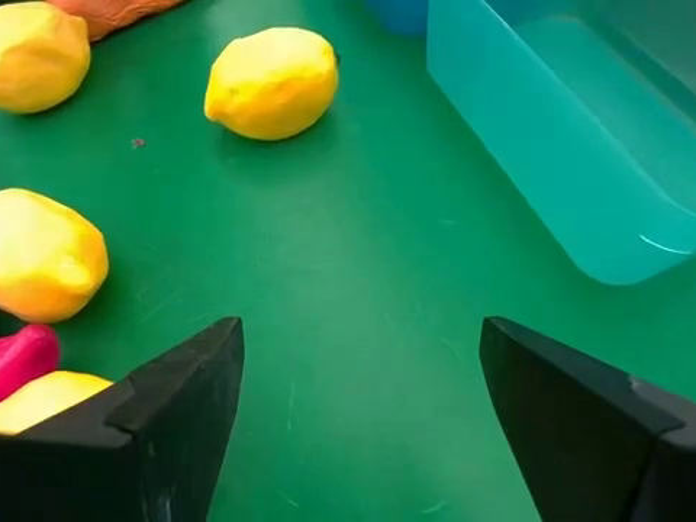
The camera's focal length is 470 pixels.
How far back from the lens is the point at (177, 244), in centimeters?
23.6 centimeters
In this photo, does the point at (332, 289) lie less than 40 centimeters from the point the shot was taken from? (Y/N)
Y
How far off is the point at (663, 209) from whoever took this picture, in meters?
0.173 meters
